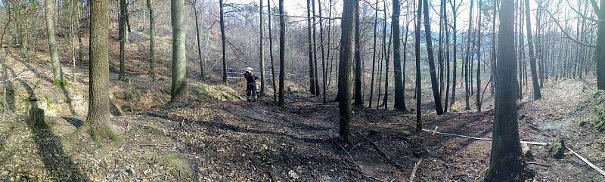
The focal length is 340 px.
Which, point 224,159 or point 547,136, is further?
point 547,136

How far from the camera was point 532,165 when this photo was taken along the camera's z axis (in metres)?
7.25

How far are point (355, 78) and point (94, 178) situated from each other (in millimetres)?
14661

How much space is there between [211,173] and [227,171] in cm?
27

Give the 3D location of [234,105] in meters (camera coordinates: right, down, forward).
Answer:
(-2.23, 0.47, 11.20)

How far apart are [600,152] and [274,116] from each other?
323 inches

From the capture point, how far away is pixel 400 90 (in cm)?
1767

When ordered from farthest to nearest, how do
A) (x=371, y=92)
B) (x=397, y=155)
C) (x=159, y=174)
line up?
(x=371, y=92)
(x=397, y=155)
(x=159, y=174)

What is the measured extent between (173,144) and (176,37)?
5092mm

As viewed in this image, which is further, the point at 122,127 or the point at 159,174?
the point at 122,127

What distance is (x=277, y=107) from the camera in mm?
13750

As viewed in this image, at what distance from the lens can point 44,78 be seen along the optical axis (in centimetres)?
1169

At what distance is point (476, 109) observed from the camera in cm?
2223

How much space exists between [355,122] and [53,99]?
988cm

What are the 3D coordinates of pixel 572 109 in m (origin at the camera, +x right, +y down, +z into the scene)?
(8.78, 0.62, 11.08)

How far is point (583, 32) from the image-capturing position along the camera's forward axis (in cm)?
3081

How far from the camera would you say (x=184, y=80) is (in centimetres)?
1070

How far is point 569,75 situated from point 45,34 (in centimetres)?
5002

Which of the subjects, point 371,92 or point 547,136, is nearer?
point 547,136

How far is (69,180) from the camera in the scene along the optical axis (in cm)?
462

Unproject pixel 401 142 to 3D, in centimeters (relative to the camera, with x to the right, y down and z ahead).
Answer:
(286, 148, 978)

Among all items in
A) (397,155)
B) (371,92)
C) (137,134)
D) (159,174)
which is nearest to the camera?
(159,174)

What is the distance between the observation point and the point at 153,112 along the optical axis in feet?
28.4
